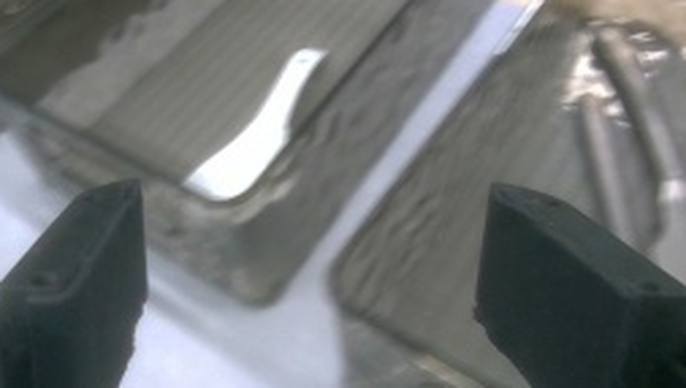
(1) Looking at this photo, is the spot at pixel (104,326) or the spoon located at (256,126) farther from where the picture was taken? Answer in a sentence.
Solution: The farther one is the spoon located at (256,126).
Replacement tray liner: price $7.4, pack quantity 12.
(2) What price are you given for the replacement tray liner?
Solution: The replacement tray liner costs $7.4.
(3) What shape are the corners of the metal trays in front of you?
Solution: Rounded
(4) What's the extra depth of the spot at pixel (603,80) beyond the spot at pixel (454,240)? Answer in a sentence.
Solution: It's 56 millimeters deeper.
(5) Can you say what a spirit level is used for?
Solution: A spirit level is used to check whether a surface is perfectly horizontal or vertical.
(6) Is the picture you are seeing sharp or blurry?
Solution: The picture is rather blurry, with soft edges and little fine detail.
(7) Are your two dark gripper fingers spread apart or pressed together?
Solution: Spread apart
